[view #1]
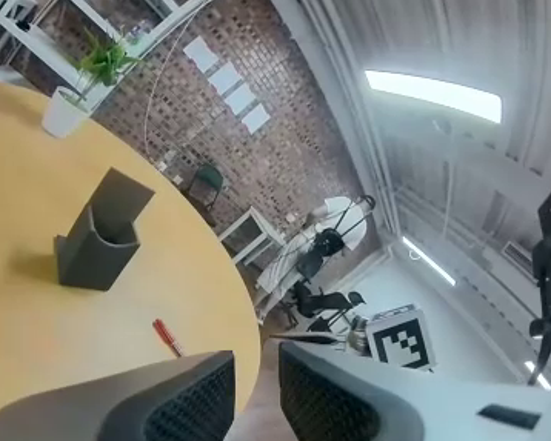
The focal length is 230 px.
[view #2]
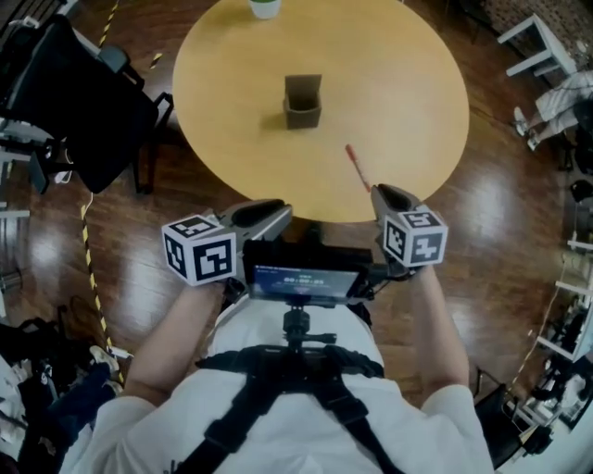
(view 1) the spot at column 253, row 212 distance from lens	8.5 ft
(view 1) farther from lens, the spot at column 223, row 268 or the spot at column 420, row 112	The spot at column 420, row 112
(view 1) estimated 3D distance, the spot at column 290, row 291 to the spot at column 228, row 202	4.6 ft
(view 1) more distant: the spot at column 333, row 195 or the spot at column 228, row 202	The spot at column 333, row 195
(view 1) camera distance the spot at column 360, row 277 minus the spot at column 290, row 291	5.0 ft
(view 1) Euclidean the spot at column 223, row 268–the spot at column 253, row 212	6.2 ft
